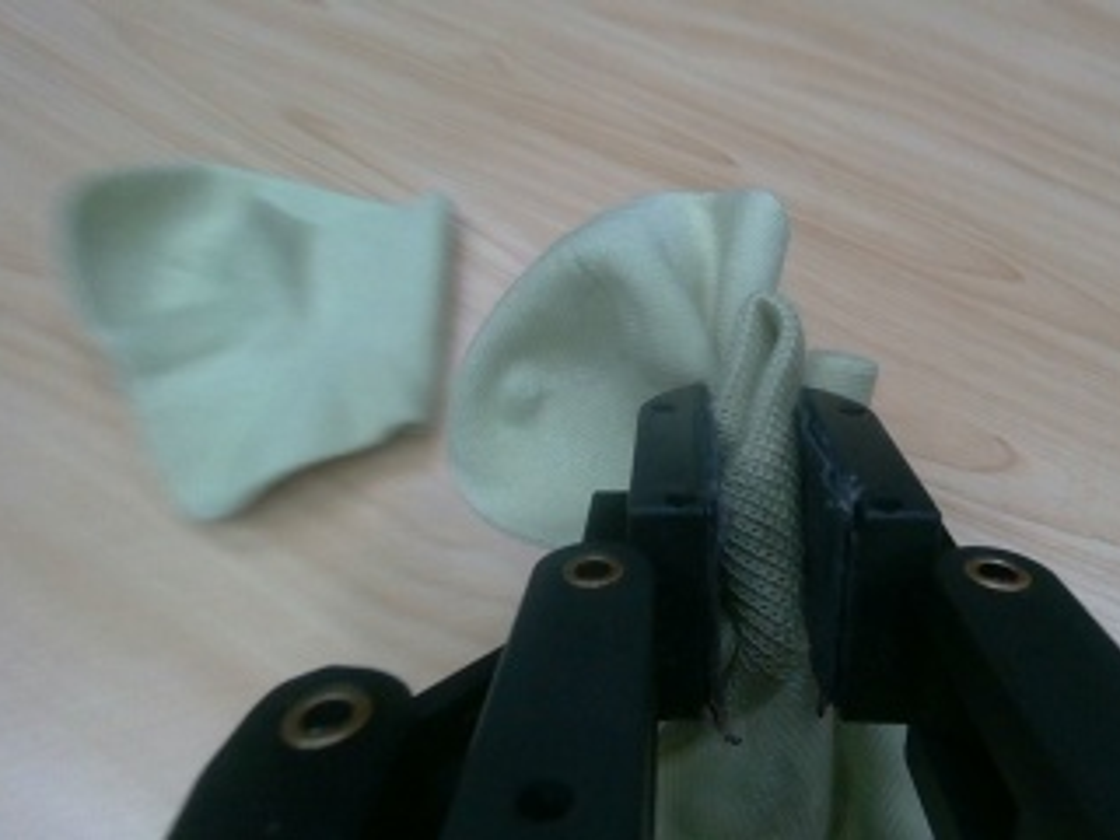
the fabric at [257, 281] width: 87 mm
